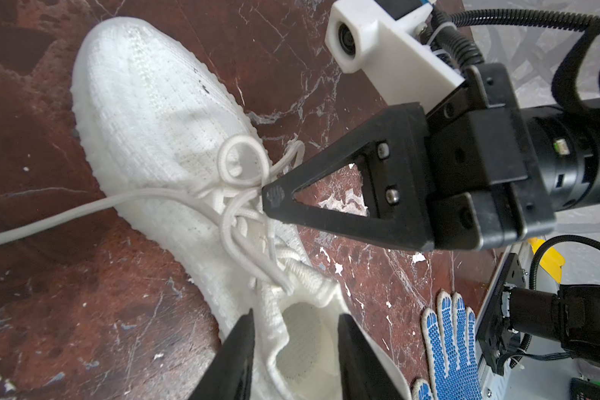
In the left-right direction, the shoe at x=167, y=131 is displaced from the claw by 0.068 metres to the left.
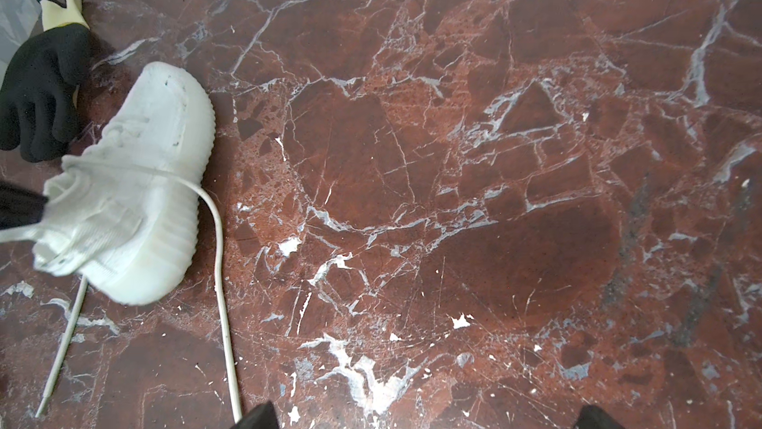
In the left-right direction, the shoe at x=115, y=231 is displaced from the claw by 0.221 metres to the left.
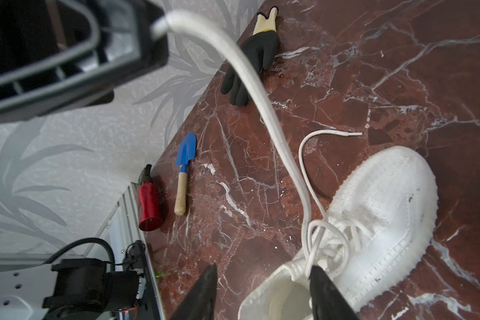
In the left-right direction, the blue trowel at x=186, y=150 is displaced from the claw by 0.181 metres to the left.
